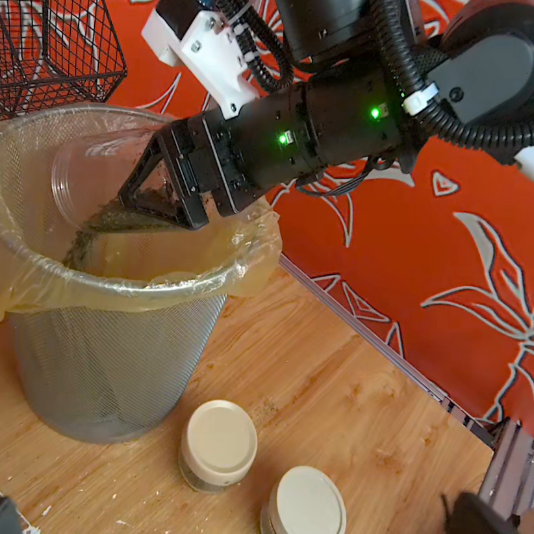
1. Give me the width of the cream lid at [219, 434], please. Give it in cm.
about 8.1 cm
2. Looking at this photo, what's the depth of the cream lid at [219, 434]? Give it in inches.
about 18.8 in
